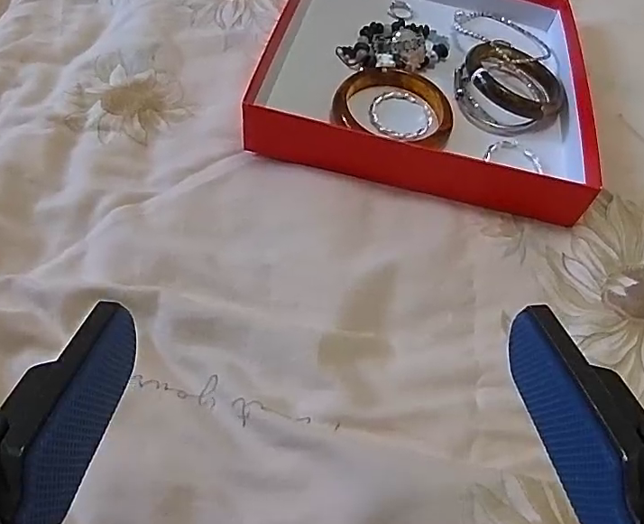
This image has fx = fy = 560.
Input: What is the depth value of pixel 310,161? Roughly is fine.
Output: roughly 12 in
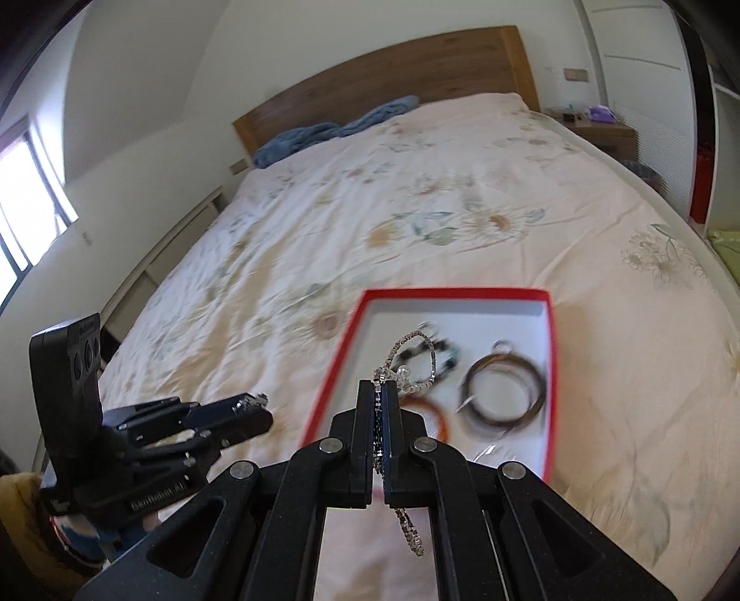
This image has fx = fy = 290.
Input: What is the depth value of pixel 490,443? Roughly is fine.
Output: roughly 8 in
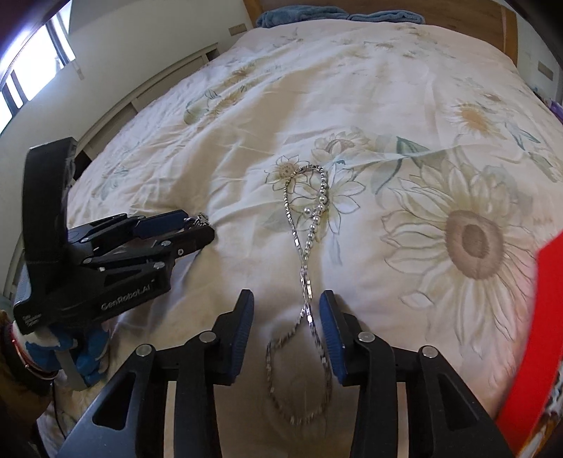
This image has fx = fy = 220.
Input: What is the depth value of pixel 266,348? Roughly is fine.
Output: roughly 4 in
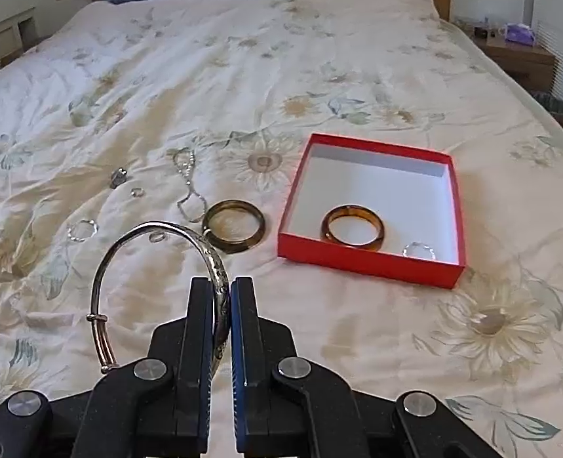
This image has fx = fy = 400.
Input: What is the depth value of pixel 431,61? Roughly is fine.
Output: roughly 39 in
